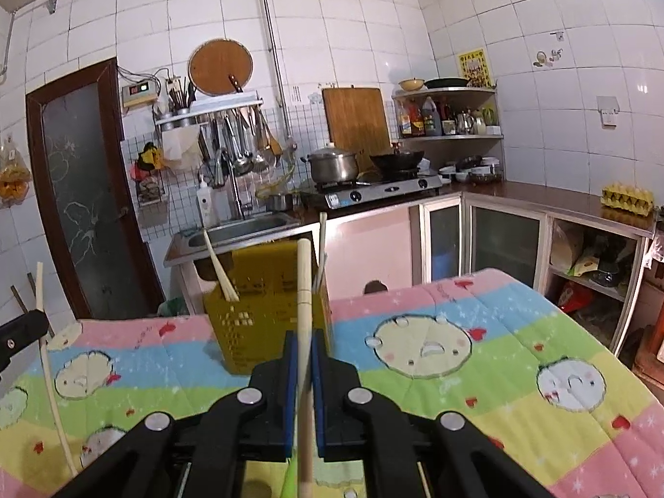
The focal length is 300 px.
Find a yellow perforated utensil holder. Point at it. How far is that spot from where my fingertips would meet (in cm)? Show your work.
Where the fingertips would meet: pixel (304, 342), depth ≈ 12.9 cm
Yellow perforated utensil holder: pixel (253, 329), depth ≈ 37.4 cm
Ahead = object depth - fingertip depth = 37.4 - 12.9 = 24.5 cm
Right of the fingertips ≈ -6.4 cm
Down from the fingertips ≈ 5.4 cm
Straight-line distance = sqrt(ahead^2 + right^2 + down^2) = sqrt(24.5^2 + (-6.4)^2 + 5.4^2) = 25.9 cm
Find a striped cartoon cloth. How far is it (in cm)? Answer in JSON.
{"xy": [472, 378], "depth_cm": 30.2}
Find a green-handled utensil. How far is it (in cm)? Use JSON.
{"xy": [285, 492], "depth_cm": 22.1}
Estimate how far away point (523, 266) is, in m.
1.205
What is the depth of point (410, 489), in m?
0.043
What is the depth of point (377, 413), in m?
0.070
